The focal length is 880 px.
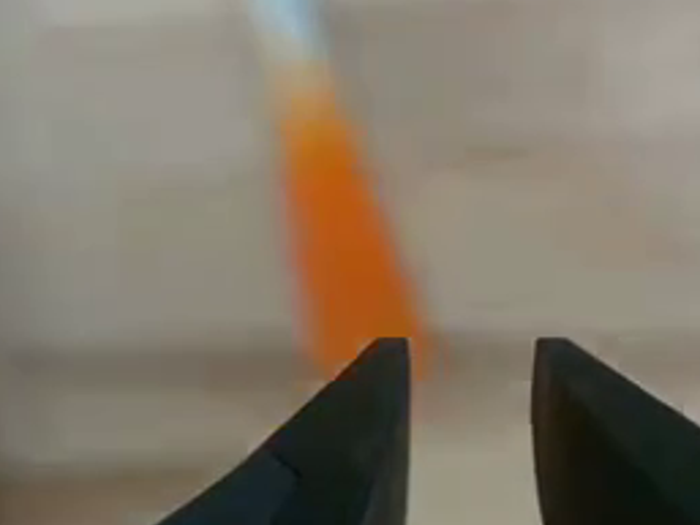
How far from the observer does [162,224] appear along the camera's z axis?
0.164 m

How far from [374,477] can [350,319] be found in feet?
0.311

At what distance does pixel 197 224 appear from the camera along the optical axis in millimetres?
164

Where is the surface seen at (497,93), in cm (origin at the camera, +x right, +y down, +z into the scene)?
(2.7, -3.0, 15.6)

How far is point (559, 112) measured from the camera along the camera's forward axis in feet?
0.510

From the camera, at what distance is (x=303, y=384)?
0.552 feet

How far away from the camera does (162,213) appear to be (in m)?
0.163

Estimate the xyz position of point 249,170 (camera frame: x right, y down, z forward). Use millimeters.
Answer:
(-18, -17, 161)

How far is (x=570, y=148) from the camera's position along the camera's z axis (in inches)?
6.15

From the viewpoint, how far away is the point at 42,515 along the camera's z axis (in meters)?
0.175

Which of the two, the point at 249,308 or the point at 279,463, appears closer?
the point at 279,463

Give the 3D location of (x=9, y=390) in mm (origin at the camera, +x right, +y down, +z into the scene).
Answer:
(-64, 24, 170)

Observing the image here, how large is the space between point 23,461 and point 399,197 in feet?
0.289

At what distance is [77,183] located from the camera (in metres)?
0.163

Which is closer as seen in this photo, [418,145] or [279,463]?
[279,463]

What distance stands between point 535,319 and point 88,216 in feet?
0.278

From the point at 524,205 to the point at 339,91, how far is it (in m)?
0.039

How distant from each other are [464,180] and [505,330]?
2.9 cm

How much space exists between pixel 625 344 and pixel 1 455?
0.394 feet

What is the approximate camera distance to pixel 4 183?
0.164 m

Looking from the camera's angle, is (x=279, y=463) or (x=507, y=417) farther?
(x=507, y=417)
